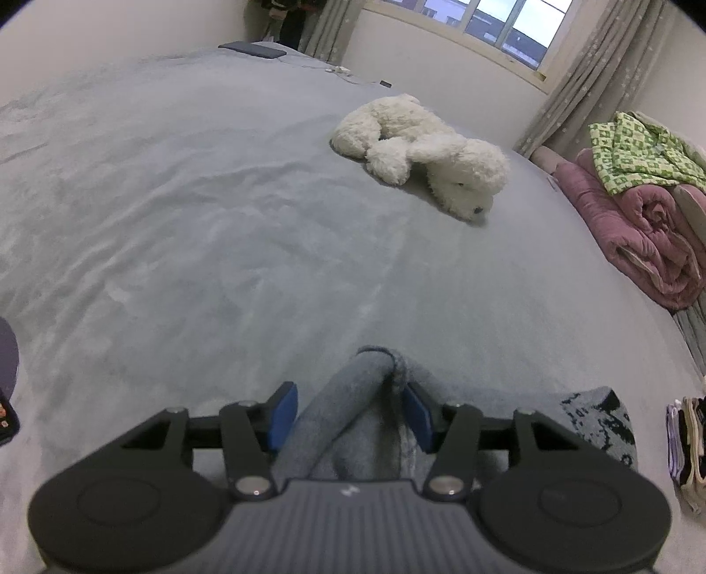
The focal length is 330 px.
[request] Give the depth of point (590, 105) relative to the camera.
[reply] It's 1.45 m away.
[request] Camera-to-point (114, 187) range?
[reply] Roughly 0.25 m from the viewpoint.
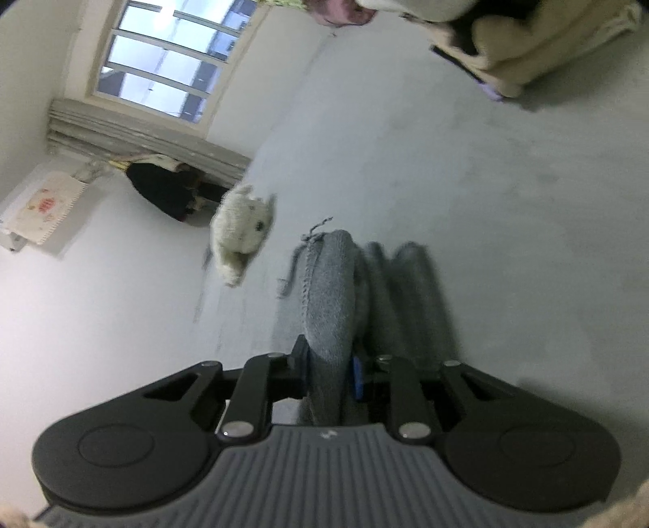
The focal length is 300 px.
[request] Give the depth of point (435, 233) relative to the camera.
[reply] It's 0.21 m away.
[request] Camera-to-point (193, 135) range?
[reply] Roughly 2.29 m from the viewpoint.
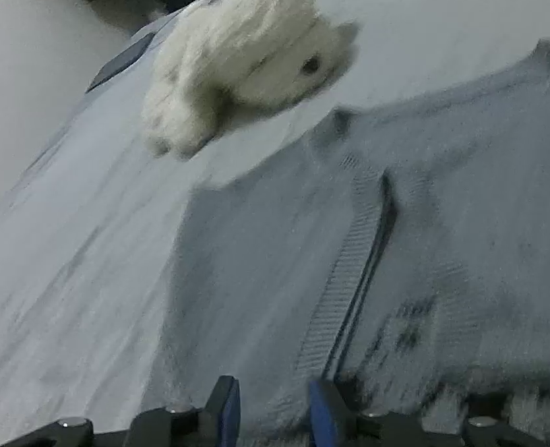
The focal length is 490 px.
[request] Give the depth of point (78, 441) relative to the camera.
[reply] It's 0.08 m away.
[request] Camera-to-point (39, 338) range?
[reply] Roughly 0.42 m from the viewpoint.
